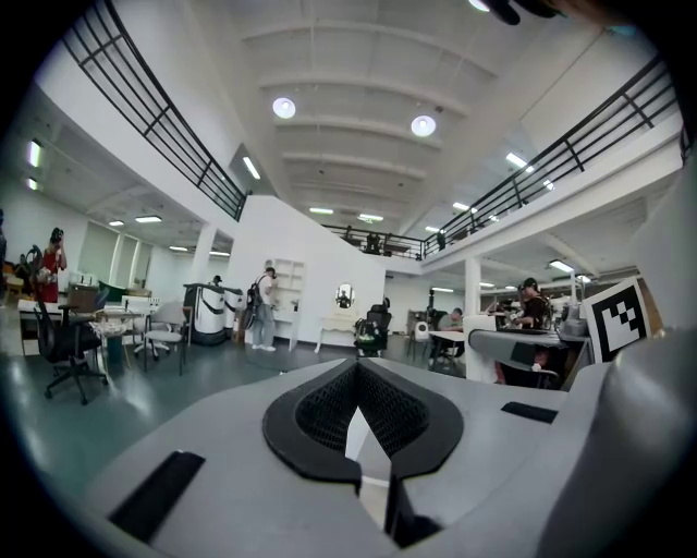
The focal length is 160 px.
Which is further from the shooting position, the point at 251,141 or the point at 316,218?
the point at 316,218

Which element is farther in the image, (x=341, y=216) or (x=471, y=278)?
(x=341, y=216)

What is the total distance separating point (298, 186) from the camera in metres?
6.238

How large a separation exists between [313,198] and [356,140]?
11.505ft

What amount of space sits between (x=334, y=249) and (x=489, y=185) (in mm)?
5745

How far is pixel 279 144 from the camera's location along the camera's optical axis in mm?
4244

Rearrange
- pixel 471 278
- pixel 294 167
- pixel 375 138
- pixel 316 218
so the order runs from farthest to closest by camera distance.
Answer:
1. pixel 316 218
2. pixel 294 167
3. pixel 375 138
4. pixel 471 278

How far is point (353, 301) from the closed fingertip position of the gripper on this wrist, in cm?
346.3

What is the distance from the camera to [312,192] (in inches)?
257.83

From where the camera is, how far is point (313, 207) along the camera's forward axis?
7277 mm

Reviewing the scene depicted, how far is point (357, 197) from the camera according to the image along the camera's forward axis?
6.720 metres

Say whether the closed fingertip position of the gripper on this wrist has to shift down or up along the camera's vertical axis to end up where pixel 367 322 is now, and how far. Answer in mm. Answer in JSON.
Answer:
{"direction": "down", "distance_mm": 704}

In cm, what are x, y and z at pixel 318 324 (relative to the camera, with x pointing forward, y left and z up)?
(338.0, 71.7, -99.2)

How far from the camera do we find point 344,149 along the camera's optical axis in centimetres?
452.7

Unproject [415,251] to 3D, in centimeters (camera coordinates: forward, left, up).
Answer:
(579.1, -232.0, 97.1)

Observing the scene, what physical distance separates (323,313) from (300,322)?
0.544m

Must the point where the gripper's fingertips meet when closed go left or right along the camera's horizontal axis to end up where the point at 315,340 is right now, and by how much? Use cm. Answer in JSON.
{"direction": "left", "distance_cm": 79.8}

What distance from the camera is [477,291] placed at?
9.496ft

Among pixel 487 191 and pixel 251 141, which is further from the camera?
pixel 487 191

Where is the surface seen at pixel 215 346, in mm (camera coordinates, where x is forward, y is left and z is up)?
(2149, 2278, -1139)

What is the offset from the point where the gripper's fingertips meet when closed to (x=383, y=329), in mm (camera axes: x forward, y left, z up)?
(2662, -543, -858)

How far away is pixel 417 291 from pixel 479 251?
11.542 ft

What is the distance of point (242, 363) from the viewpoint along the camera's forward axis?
1.890 m

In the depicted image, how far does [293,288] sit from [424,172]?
18.857 ft

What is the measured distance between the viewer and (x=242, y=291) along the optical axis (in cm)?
317.8

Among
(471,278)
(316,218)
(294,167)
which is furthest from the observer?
(316,218)

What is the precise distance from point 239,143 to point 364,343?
17.323ft
